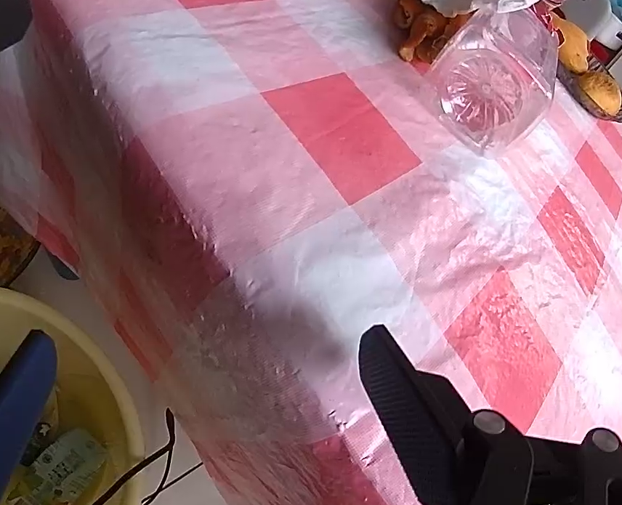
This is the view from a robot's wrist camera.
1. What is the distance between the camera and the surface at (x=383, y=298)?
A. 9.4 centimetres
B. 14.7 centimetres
B
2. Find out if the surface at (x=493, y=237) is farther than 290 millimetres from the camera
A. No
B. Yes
A
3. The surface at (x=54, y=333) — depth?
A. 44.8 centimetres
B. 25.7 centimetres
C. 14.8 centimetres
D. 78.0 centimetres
B
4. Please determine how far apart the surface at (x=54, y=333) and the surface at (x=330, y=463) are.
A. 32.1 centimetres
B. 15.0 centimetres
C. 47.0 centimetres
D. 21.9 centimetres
D
